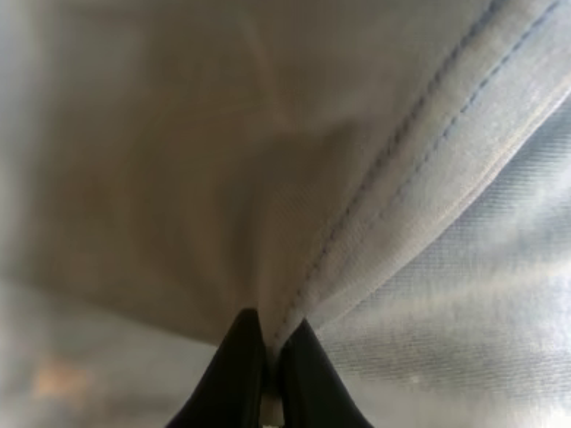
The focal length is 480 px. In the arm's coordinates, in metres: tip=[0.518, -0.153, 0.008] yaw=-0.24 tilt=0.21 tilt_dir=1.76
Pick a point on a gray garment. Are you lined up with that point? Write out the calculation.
Gray garment: pixel (177, 113)
Spot straight below the gripper: (274, 312)
Gap right in the image ≈ -0.019 m
Gap up in the image ≈ 0.044 m
Image right, in the arm's axes = (cos(yaw), sin(yaw)) = (cos(-0.24), sin(-0.24)) = (0.971, -0.238)
Image up, in the arm's axes = (-sin(yaw), cos(yaw)) = (0.238, 0.971)
Move = gap right × image right + gap up × image up = -0.019 × (0.971, -0.238) + 0.044 × (0.238, 0.971) = (-0.008, 0.047) m
Goal = tip + move = (0.518, -0.153) + (-0.008, 0.047) = (0.510, -0.106) m
Distance to move = √((-0.008)² + 0.047²) = 0.048 m
Lined up (within 0.02 m)? 0.048 ≥ 0.02, so no
